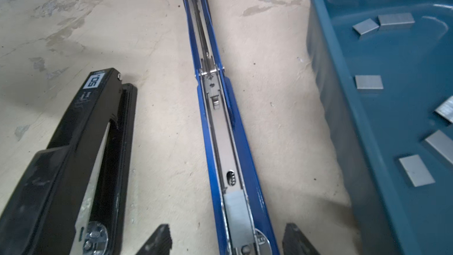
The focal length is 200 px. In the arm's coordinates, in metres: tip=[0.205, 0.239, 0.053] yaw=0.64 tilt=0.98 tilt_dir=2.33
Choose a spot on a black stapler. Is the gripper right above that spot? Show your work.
Black stapler: at (56, 165)
Spot straight below the gripper: (229, 238)
Gap right in the picture ≈ -0.097 m
Gap up in the picture ≈ 0.036 m
Picture right, in the arm's axes = (cos(yaw), sin(yaw)) = (cos(0.64), sin(0.64)) = (0.802, 0.597)
Picture up, in the arm's axes = (-sin(yaw), cos(yaw)) = (-0.597, 0.802)
Move = gap right · picture right + gap up · picture up = -0.097 · (0.802, 0.597) + 0.036 · (-0.597, 0.802) = (-0.099, -0.029) m
Target = tip + move = (0.205, 0.239) + (-0.099, -0.029) = (0.106, 0.210) m
Distance to move = √((-0.099)² + (-0.029)²) = 0.103 m
Lined up (within 0.02 m)? 0.103 ≥ 0.02, so no
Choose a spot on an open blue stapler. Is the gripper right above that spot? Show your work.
Open blue stapler: at (223, 134)
Spot straight below the gripper: (229, 238)
Gap right in the picture ≈ -0.004 m
Gap up in the picture ≈ 0.059 m
Picture right, in the arm's axes = (cos(yaw), sin(yaw)) = (cos(0.64), sin(0.64)) = (0.802, 0.597)
Picture up, in the arm's axes = (-sin(yaw), cos(yaw)) = (-0.597, 0.802)
Move = gap right · picture right + gap up · picture up = -0.004 · (0.802, 0.597) + 0.059 · (-0.597, 0.802) = (-0.038, 0.045) m
Target = tip + move = (0.205, 0.239) + (-0.038, 0.045) = (0.167, 0.284) m
Distance to move = √((-0.038)² + 0.045²) = 0.059 m
Lined up (within 0.02 m)? 0.059 ≥ 0.02, so no
